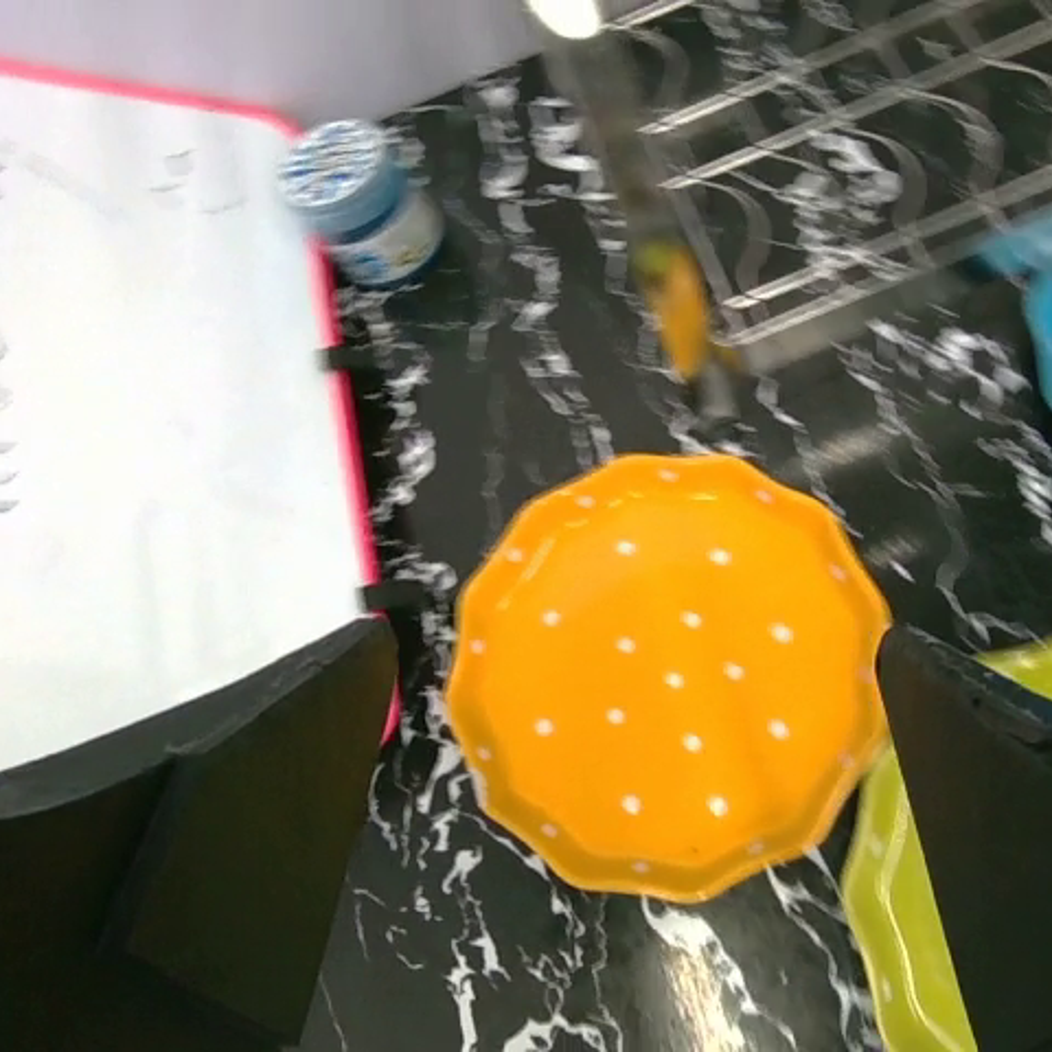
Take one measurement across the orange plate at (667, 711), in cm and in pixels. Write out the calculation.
True size ≈ 18.9 cm
Opposite edges: (659, 894), (675, 458)
Apparent size = √((675 − 659)² + (894 − 458)²) = 436 px
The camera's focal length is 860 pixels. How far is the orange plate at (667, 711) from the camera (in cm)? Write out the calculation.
Distance = focal length × true size ÷ apparent size = 860 × 18.9 ÷ 436 = 37.3 cm
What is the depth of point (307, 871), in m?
0.111
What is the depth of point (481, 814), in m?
0.388
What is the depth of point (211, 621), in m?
0.373
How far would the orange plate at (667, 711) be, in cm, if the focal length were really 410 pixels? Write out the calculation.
Distance = focal length × true size ÷ apparent size = 410 × 18.9 ÷ 436 = 17.8 cm
